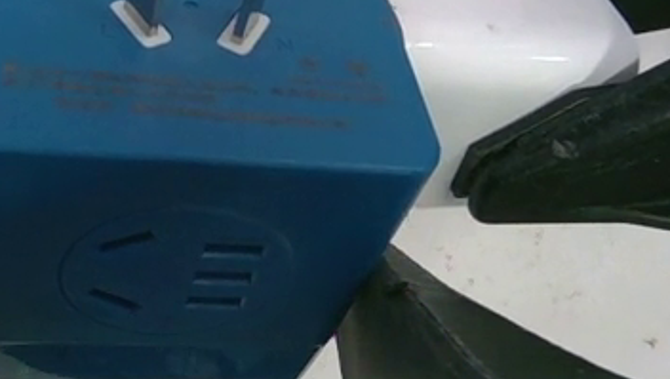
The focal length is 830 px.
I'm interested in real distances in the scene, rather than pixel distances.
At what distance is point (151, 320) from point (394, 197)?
3.9 cm

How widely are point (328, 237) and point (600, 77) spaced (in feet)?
0.189

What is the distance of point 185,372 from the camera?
12.9cm

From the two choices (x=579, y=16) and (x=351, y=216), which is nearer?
(x=351, y=216)

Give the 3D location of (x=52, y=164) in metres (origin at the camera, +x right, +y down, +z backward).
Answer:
(-0.031, -0.003, -0.087)

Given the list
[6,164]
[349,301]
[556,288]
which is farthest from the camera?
[556,288]

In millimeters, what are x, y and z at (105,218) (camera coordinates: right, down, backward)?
(-27, 3, -95)

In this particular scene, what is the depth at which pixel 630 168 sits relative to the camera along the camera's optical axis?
13.9cm

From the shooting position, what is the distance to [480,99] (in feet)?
0.433

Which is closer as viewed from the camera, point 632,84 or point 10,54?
point 10,54

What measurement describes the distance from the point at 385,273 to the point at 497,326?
0.021m

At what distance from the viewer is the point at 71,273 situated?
0.336 feet

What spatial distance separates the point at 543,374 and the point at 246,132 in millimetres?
40

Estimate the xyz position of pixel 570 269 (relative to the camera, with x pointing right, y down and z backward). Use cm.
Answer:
(8.8, 3.0, -34.1)

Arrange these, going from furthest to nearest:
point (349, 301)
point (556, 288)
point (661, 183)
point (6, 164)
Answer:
1. point (556, 288)
2. point (661, 183)
3. point (349, 301)
4. point (6, 164)

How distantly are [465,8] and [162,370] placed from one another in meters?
0.073

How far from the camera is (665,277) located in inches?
14.30

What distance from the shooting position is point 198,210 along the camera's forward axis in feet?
0.320

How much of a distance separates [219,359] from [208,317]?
0.044 feet

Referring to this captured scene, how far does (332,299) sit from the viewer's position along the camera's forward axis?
11.9 centimetres

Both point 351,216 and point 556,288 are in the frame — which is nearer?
point 351,216

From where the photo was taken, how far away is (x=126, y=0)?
100mm

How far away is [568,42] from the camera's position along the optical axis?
0.135 meters
